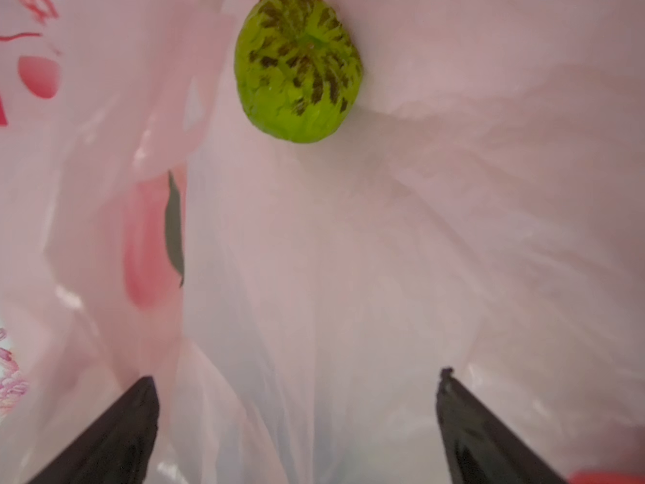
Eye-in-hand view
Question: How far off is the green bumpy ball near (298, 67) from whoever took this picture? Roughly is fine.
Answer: 6 in

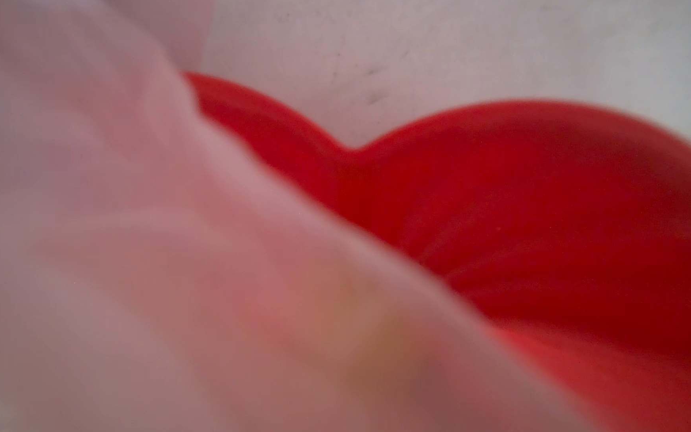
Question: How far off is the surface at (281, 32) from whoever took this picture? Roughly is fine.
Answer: 3 in

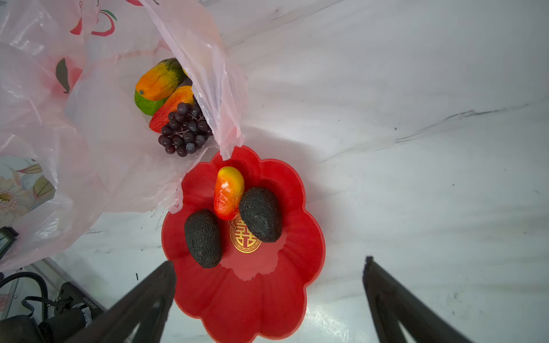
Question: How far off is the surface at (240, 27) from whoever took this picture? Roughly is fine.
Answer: 15 in

